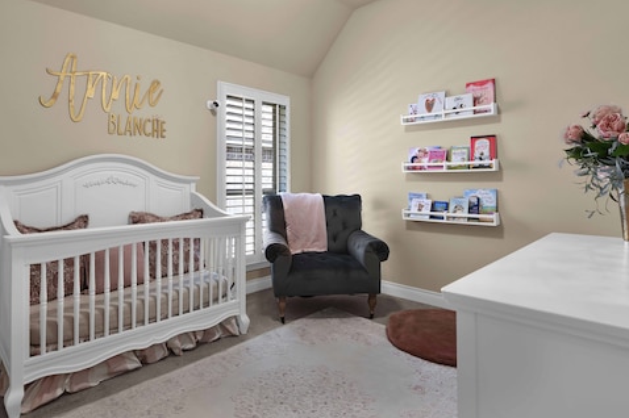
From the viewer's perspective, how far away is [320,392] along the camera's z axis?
1.92 m

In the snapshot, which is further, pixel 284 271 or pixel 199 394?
pixel 284 271

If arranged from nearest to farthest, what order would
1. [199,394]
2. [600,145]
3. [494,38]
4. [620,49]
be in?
[600,145]
[199,394]
[620,49]
[494,38]

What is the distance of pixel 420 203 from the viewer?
327 cm

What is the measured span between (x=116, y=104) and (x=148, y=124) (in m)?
0.27

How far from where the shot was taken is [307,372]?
2.10 m

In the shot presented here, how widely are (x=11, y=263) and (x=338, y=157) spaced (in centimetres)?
296

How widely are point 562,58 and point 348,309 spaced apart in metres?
2.40

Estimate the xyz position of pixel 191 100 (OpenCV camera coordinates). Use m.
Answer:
(-1.08, -0.95, 3.05)

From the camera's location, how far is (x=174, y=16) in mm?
2756

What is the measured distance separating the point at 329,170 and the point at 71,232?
106 inches

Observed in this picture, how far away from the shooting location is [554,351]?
677 millimetres

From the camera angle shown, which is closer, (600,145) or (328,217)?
(600,145)

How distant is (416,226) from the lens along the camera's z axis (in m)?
3.37

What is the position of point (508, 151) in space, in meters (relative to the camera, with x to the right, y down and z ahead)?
(1.44, -0.44, 2.87)

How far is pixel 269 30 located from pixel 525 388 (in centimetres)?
341

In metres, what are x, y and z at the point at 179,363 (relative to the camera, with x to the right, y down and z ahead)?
(-0.82, 0.93, 2.18)

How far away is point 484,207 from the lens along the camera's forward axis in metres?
2.97

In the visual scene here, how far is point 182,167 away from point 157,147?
0.88 ft

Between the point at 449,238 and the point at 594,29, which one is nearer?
the point at 594,29

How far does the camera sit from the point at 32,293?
1.90 meters

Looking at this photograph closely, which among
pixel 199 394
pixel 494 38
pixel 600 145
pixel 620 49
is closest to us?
pixel 600 145

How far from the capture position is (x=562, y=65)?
262 centimetres
